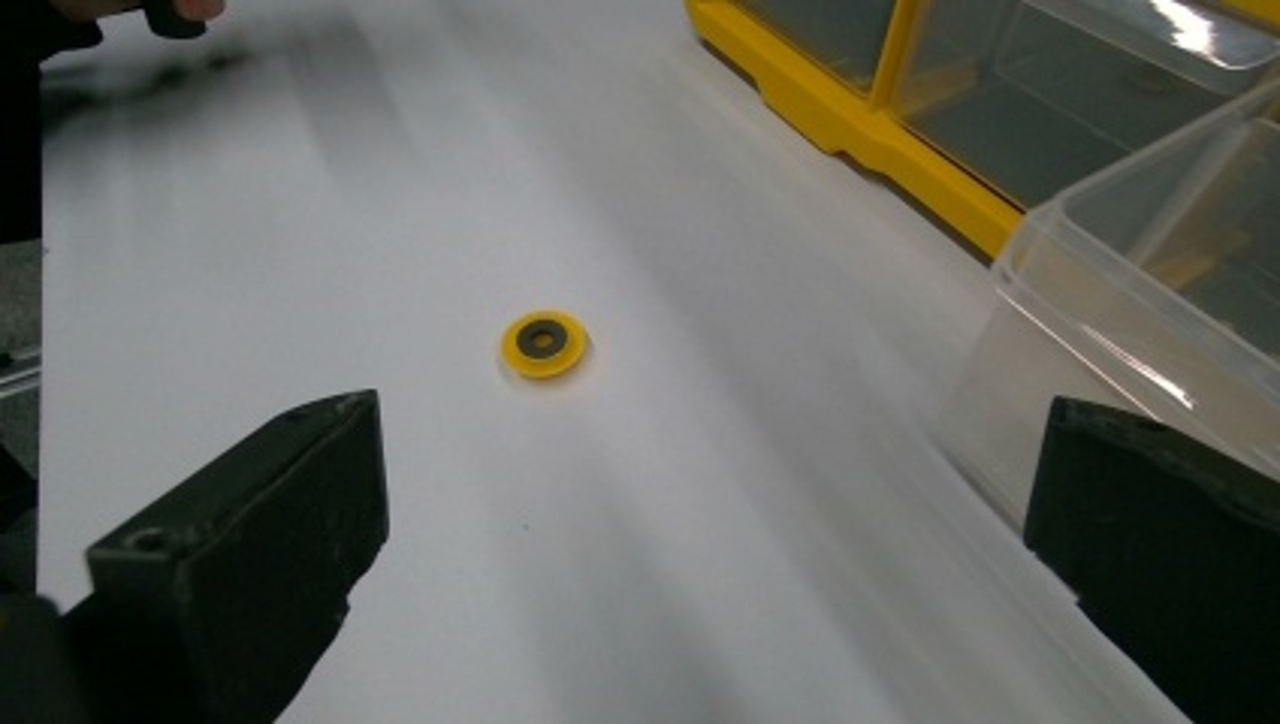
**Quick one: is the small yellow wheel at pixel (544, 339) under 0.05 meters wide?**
yes

